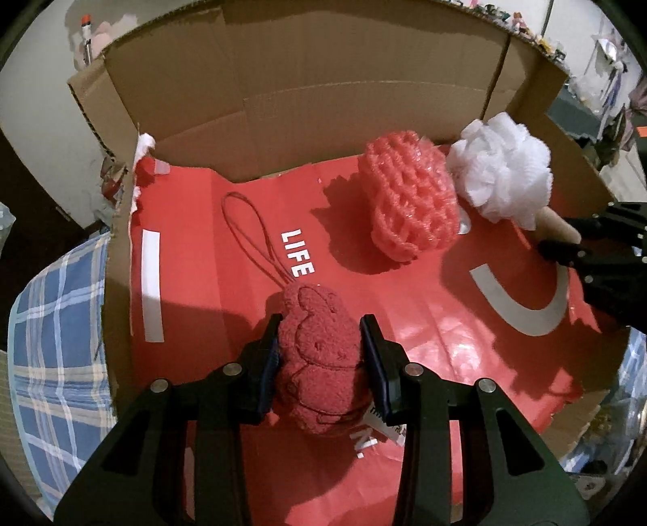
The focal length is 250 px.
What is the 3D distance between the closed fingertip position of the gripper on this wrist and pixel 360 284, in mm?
33

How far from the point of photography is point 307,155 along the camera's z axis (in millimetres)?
178

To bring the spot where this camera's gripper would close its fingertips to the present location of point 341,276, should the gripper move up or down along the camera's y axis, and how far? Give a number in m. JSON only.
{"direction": "up", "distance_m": 0.024}

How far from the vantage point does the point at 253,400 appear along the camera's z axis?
6.5 cm

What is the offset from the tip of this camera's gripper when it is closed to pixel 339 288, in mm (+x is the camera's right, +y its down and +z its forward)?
(11, -17, 12)

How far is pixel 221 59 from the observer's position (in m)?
0.092

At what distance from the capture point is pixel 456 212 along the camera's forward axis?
0.383ft

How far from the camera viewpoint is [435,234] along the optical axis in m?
0.113

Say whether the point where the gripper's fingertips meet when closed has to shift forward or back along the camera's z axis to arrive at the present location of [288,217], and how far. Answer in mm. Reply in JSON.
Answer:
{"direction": "forward", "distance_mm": 34}

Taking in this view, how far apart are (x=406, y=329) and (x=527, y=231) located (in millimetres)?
155

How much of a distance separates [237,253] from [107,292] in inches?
3.21

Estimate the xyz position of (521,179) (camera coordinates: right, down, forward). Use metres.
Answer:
(0.139, -0.055, 0.125)

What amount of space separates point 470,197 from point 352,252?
0.093 meters

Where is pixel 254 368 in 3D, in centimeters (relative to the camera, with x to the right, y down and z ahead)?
(-2.3, 3.8, 7.8)

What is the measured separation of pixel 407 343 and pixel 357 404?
0.058 metres

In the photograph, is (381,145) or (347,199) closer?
(381,145)

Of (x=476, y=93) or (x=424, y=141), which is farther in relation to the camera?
(x=476, y=93)

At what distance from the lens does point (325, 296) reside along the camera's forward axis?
113mm

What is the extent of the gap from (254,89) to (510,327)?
0.220 m

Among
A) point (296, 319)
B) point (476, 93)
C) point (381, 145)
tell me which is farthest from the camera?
point (476, 93)

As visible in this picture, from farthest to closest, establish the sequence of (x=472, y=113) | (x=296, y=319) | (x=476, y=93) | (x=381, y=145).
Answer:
1. (x=472, y=113)
2. (x=476, y=93)
3. (x=381, y=145)
4. (x=296, y=319)

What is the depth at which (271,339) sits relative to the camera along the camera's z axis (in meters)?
0.094

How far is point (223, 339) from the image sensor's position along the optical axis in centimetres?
11.0

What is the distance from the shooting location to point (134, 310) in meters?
0.083

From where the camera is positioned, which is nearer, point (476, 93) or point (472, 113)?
point (476, 93)

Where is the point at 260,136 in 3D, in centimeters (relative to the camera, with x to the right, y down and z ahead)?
(-4.0, -8.1, 14.9)

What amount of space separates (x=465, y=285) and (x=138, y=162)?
204mm
